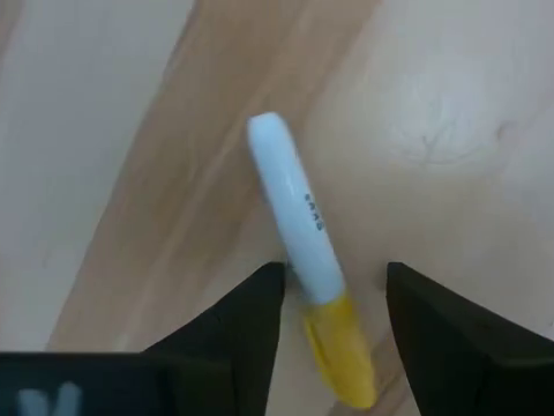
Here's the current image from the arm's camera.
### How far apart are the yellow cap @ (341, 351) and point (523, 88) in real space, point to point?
Measured point to point, the yellow cap @ (341, 351) and point (523, 88) are 8.1 cm apart.

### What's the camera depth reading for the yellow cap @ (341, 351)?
In camera coordinates, the yellow cap @ (341, 351) has a depth of 9.9 cm.

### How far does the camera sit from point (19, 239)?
Point (19, 239) is at a depth of 10.3 cm.

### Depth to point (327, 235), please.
In this image, the depth of point (327, 235) is roughly 9.9 cm.

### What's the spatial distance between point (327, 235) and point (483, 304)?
The Euclidean distance from point (327, 235) to point (483, 304) measures 5.0 cm.

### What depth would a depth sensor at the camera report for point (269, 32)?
The distance from the camera to point (269, 32) is 8.7 cm.

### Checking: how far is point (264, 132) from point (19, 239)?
A string stretched from point (264, 132) to point (19, 239) would measure 7.3 cm.

